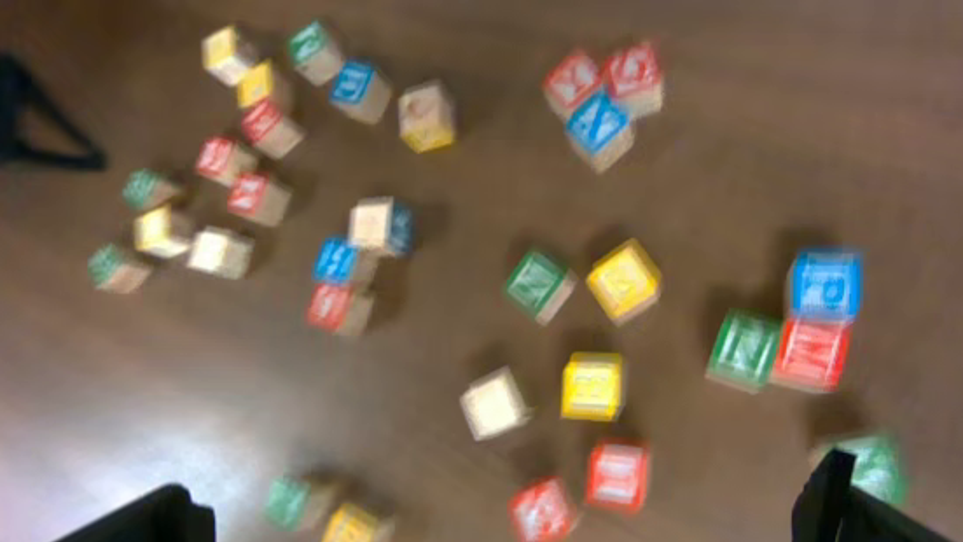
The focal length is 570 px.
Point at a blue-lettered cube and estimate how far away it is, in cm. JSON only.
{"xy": [825, 273], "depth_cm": 30.3}
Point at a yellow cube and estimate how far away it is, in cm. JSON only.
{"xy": [624, 278], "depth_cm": 34.0}
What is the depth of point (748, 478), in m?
0.324
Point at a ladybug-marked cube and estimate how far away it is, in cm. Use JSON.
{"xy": [745, 350], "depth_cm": 31.1}
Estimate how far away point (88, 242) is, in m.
0.559
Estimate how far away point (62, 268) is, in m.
0.565
